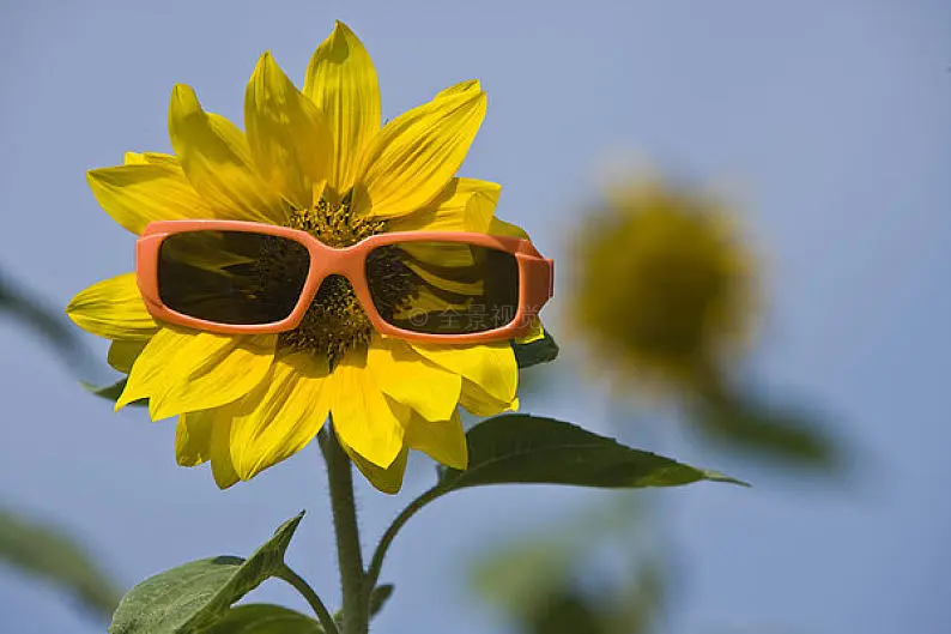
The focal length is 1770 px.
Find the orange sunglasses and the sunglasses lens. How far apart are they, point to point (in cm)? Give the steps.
Orange sunglasses: pixel (373, 271), depth ≈ 57.7 cm
Sunglasses lens: pixel (231, 276), depth ≈ 57.7 cm
Gap across the image ≈ 4.6 cm
Depth gap = 57.7 - 57.7 = 0.0 cm
Total distance = √(gap across the image² + depth gap²) = √(4.6² + 0.0²) = 4.6 cm
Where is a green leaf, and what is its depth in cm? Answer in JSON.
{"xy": [562, 459], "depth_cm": 58.6}
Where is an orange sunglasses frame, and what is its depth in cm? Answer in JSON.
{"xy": [351, 271], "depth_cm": 57.2}
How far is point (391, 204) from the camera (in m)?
0.575
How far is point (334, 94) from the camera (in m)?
0.561
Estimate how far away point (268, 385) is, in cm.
55.9
